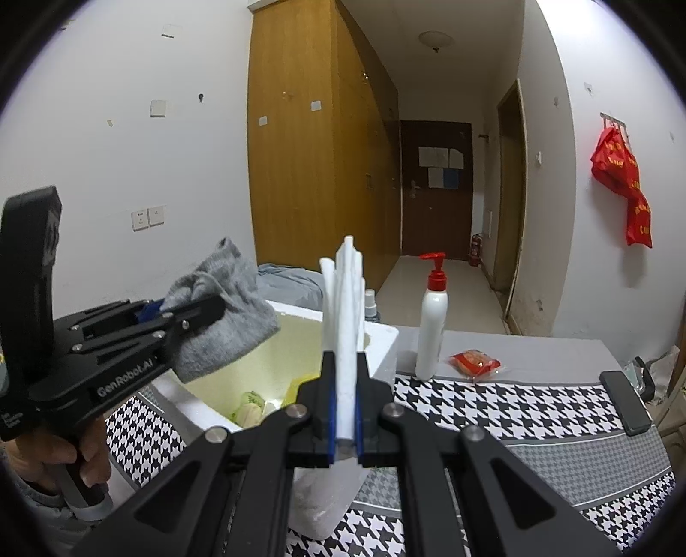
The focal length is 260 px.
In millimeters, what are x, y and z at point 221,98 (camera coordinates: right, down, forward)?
(-705, -1119, 1091)

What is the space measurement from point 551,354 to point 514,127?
2.50 metres

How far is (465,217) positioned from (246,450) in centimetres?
390.4

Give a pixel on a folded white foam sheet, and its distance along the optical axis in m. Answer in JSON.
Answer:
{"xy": [343, 300], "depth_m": 0.119}

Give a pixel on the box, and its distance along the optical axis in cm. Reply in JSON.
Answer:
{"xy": [382, 343], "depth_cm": 22.1}

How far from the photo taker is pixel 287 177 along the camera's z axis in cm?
141.4

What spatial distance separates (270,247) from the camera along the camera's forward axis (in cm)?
163.6

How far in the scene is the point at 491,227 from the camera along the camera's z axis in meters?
2.70

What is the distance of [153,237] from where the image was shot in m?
0.94

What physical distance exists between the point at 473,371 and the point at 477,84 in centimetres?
377.0

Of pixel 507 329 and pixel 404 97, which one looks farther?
pixel 404 97

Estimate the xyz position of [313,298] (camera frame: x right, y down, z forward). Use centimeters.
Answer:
(-16.0, 3.8, 139.6)

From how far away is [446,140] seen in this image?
303.8cm

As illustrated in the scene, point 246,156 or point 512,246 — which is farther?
point 512,246

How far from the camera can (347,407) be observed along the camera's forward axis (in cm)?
8.5

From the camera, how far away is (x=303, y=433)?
0.07 m

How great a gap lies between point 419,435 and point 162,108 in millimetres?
1440

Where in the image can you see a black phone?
[624, 403]

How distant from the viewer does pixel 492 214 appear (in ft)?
8.70

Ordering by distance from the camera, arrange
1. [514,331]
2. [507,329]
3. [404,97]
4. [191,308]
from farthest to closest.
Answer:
[404,97] → [507,329] → [514,331] → [191,308]

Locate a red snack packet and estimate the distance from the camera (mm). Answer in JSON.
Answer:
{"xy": [474, 362], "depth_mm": 387}

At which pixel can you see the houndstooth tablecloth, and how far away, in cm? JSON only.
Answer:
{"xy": [493, 403], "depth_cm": 32.3}
